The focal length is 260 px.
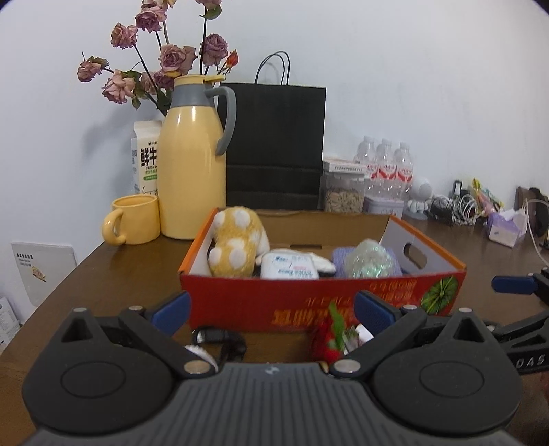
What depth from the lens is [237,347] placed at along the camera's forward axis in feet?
0.71

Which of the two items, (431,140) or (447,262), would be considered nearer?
(447,262)

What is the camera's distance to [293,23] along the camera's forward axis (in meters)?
0.56

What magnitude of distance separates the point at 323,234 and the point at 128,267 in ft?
1.12

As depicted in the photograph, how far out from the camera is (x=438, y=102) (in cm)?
66.0

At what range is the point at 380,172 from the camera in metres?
0.68

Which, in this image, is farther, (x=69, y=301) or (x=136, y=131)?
(x=136, y=131)

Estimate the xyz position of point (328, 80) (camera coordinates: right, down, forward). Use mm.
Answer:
(155, -422, 627)

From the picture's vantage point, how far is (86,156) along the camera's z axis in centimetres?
62.6

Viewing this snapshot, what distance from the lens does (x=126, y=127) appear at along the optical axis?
2.022 ft

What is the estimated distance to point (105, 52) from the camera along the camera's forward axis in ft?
1.71

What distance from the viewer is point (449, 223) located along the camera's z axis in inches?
26.93

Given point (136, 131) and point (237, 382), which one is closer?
point (237, 382)

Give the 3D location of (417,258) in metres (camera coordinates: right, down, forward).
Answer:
(0.228, 0.046, 0.357)

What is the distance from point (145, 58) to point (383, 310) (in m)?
0.81

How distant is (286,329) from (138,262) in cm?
26.8

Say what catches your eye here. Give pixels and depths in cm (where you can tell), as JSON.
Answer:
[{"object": "black paper bag", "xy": [274, 144], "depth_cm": 57.6}, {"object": "yellow spotted plush", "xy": [237, 243], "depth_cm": 30.3}, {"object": "white tissue pack", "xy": [289, 269], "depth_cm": 27.2}, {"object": "shiny plastic ball", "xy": [371, 261], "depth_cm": 27.1}, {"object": "black hair tie", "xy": [219, 339]}, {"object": "yellow jug", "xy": [191, 164], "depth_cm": 42.9}]

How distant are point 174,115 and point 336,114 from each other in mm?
456
